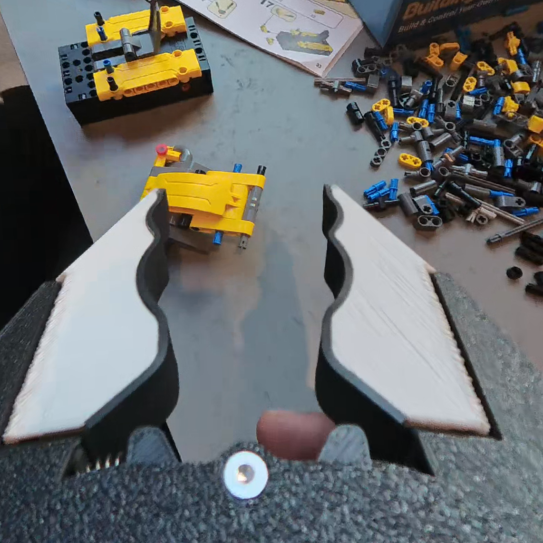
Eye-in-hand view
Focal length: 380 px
Question: Looking at this photo, what's the depth of the surface at [374, 348] (cm)?
Answer: 7.8 cm

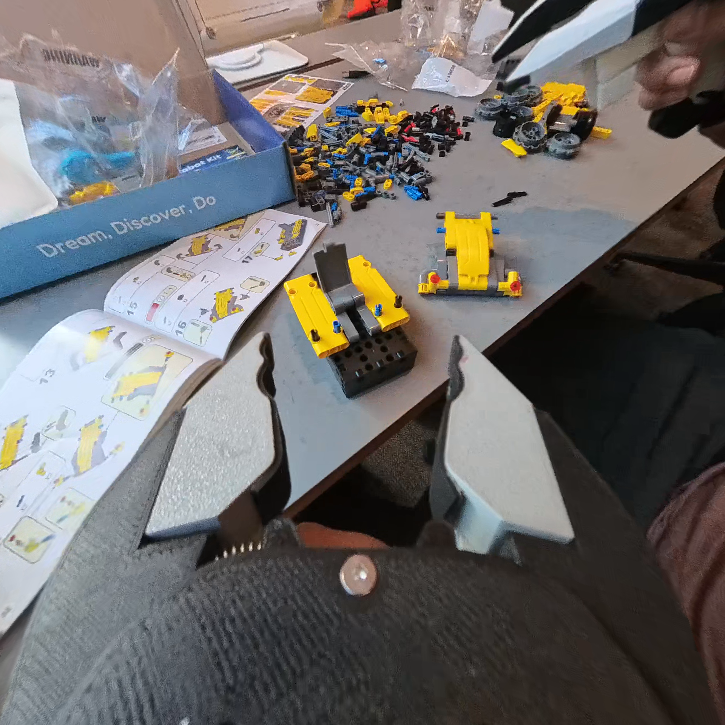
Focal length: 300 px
Question: Looking at this photo, what's the depth of the grey table at [549, 184] (cm)?
Answer: 35.0 cm

